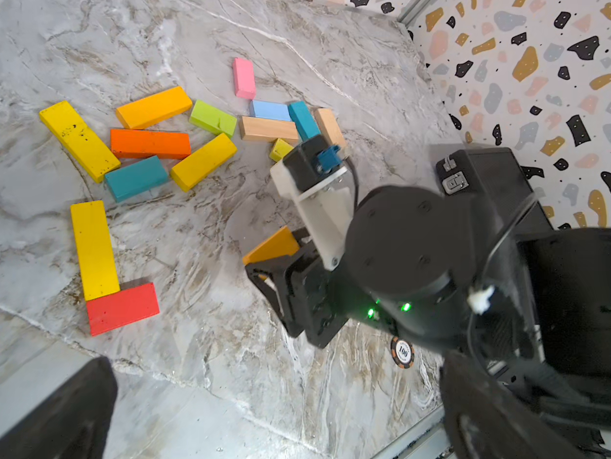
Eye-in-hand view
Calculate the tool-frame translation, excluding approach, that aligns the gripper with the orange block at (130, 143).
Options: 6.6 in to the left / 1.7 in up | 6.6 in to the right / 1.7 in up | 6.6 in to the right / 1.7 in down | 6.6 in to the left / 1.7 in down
6.6 in to the left / 1.7 in down

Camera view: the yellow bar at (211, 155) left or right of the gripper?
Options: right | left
left

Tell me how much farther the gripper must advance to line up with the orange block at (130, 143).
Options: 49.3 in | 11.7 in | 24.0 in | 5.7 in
11.7 in

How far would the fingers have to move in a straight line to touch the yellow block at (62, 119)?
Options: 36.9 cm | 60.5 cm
36.9 cm

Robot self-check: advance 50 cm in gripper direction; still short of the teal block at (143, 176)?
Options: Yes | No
No

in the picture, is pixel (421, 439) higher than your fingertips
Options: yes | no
no

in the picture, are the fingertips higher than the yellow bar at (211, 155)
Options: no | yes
no

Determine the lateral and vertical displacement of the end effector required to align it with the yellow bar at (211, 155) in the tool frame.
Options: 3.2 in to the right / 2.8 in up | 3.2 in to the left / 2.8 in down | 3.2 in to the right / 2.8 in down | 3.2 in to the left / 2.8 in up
3.2 in to the left / 2.8 in down

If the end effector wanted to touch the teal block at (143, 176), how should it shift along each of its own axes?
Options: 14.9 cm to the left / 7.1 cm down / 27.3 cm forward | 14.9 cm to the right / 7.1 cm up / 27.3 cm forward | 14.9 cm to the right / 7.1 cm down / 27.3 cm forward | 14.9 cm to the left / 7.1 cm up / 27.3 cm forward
14.9 cm to the left / 7.1 cm down / 27.3 cm forward

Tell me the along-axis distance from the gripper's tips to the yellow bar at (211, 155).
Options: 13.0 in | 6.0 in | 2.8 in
13.0 in

